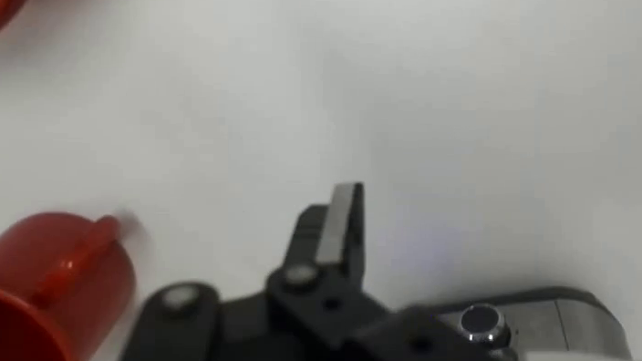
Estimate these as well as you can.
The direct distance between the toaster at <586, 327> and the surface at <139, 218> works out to 25.8 cm.
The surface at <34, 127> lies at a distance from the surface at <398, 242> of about 21.2 cm.
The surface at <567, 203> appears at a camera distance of 35.7 cm.
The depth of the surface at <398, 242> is 38.9 cm.
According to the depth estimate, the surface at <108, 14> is 35.8 cm from the camera.
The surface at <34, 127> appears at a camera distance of 39.7 cm.
